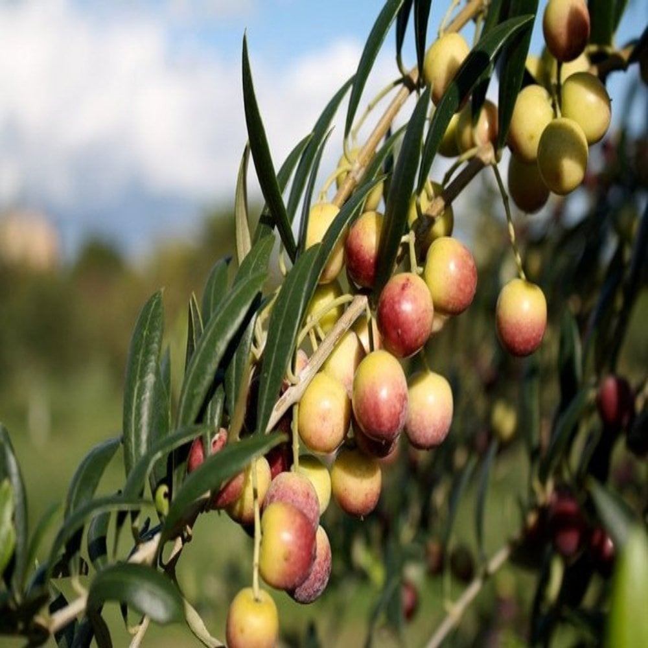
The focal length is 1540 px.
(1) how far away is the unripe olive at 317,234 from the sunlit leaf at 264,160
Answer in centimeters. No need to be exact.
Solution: about 3 cm
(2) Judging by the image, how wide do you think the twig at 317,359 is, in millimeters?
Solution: about 4 mm
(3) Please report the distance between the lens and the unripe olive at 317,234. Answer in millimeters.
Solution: about 423 mm
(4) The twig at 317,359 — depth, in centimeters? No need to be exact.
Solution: about 40 cm
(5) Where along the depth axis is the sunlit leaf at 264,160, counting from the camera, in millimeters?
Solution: about 404 mm
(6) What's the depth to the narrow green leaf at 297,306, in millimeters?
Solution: about 384 mm
